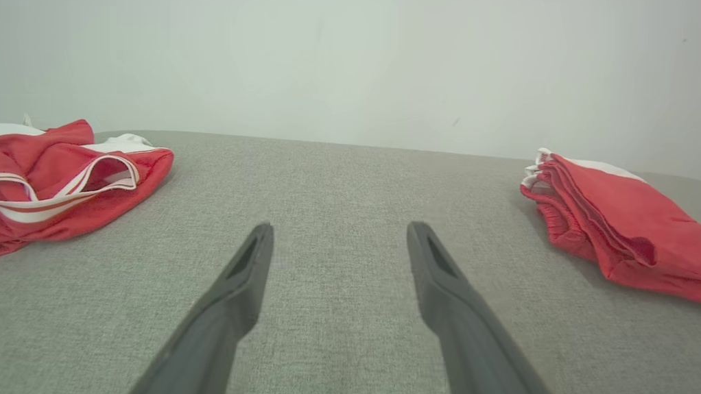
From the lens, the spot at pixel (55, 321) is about 19cm away.
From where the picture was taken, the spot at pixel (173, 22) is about 56cm away.
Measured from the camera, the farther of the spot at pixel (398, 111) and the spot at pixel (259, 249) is the spot at pixel (398, 111).
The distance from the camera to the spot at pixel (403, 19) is 60cm.
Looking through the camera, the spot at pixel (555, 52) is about 64cm away.
